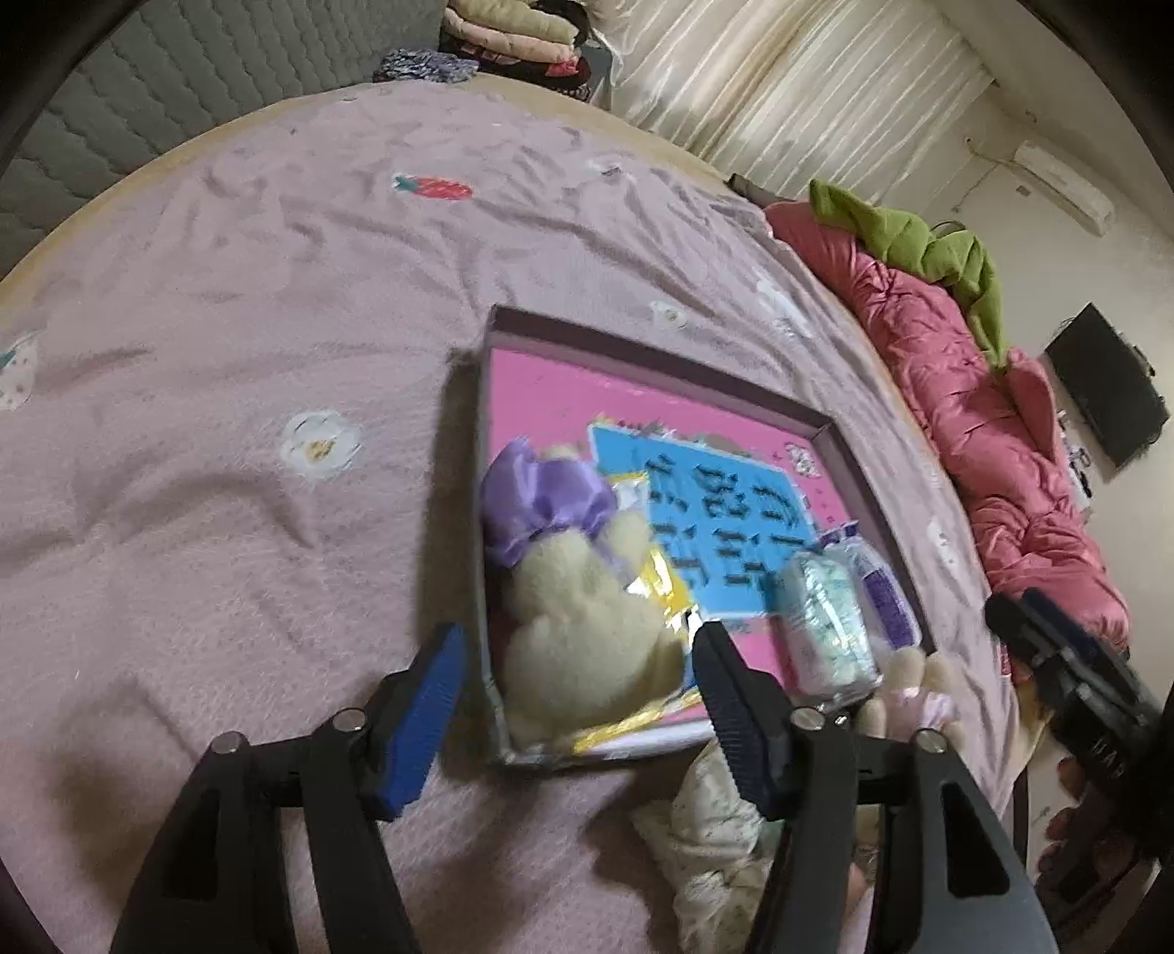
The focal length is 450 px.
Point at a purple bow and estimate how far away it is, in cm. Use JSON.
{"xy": [532, 498], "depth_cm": 14.5}
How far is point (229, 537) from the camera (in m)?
0.132
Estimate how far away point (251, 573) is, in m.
0.132
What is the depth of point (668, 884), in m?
0.133
